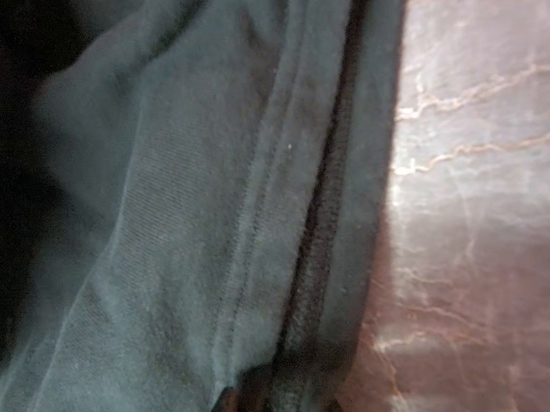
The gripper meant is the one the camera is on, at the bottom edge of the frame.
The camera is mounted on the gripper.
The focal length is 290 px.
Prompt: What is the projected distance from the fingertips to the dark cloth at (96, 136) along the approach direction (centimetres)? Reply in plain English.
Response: The remaining forward travel before the fingers are even with the dark cloth at (96, 136) is 6.1 cm.

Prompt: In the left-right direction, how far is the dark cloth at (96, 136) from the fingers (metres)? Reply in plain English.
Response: Relative to the jaws, the side-to-side position of the dark cloth at (96, 136) is 0.068 m to the left.

